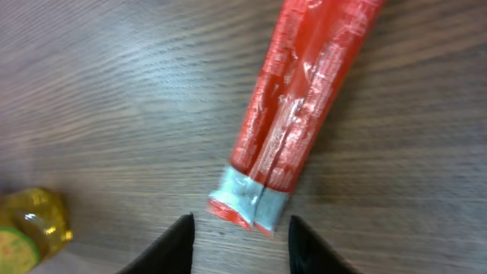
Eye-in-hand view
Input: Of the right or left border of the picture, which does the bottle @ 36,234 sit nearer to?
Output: left
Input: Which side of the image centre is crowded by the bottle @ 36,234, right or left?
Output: left
